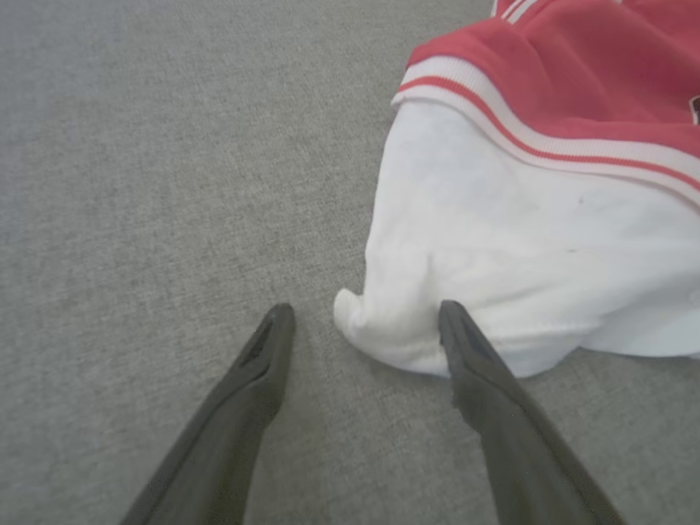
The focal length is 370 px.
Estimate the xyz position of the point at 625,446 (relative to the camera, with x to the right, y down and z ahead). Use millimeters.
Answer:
(79, 53, 98)

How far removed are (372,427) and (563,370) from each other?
60mm

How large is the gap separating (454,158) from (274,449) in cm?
10.2

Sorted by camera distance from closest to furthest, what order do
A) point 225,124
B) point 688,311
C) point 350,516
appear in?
1. point 350,516
2. point 688,311
3. point 225,124

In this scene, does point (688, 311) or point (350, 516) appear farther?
point (688, 311)

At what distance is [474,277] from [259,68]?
0.412 feet

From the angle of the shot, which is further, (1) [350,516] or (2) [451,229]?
(2) [451,229]

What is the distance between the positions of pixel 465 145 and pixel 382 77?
6.2 centimetres

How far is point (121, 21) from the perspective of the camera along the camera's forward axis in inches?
6.89

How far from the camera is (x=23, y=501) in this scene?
7.8cm

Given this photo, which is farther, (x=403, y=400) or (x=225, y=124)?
(x=225, y=124)

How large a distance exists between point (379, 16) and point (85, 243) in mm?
173

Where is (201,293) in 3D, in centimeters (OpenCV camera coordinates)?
(-4.2, 0.9, 10.5)

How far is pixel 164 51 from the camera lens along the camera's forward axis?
0.162 meters

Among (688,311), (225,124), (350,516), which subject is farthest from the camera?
(225,124)

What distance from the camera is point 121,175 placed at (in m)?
0.123

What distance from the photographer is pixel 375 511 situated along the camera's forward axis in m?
0.084

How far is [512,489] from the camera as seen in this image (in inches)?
2.41

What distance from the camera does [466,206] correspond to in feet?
0.391

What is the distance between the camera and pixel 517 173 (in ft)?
0.417

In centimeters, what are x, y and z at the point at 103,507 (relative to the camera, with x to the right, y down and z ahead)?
(-5.5, 5.5, 7.9)

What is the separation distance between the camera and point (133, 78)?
0.492 feet

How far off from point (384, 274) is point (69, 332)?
0.278 ft
